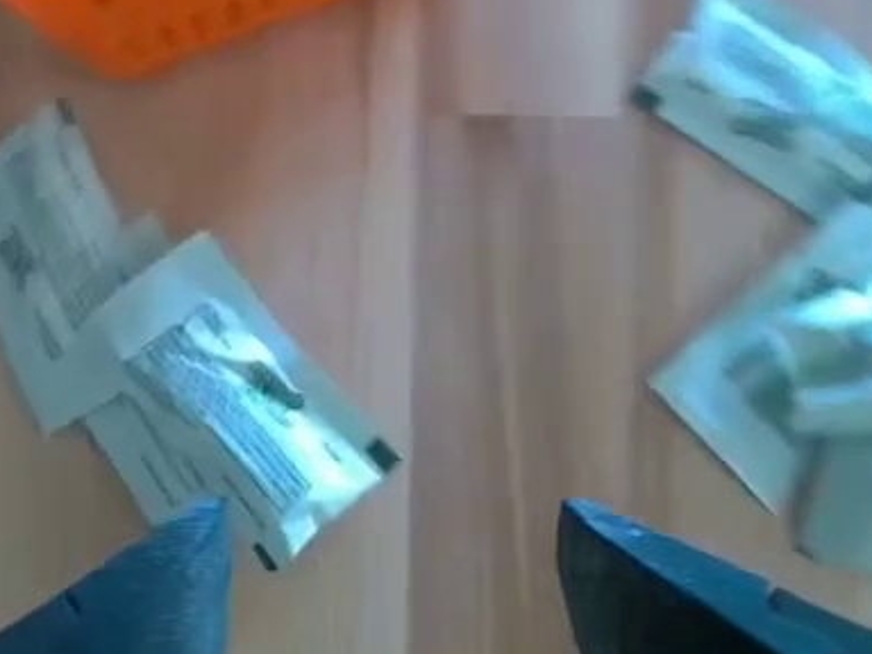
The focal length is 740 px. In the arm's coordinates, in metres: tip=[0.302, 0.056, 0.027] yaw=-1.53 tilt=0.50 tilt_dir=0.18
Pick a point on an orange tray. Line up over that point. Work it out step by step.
Orange tray: at (132, 30)
Going straight down, the gripper lands at: (402, 520)
Gap right in the picture ~ -0.050 m
Gap up in the picture ~ 0.093 m
Picture right, in the arm's axes = (cos(yaw), sin(yaw)) = (cos(-1.53), sin(-1.53)) = (0.041, -0.999)
Picture up, in the arm's axes = (-sin(yaw), cos(yaw)) = (0.999, 0.041)
Move = gap right * picture right + gap up * picture up = -0.050 * (0.041, -0.999) + 0.093 * (0.999, 0.041) = (0.091, 0.054) m
Target = tip + move = (0.302, 0.056) + (0.091, 0.054) = (0.393, 0.110) m
Distance to move = sqrt(0.091**2 + 0.054**2) = 0.106 m
Already lined up (within 0.02 m)? 0.106 >= 0.02, so no
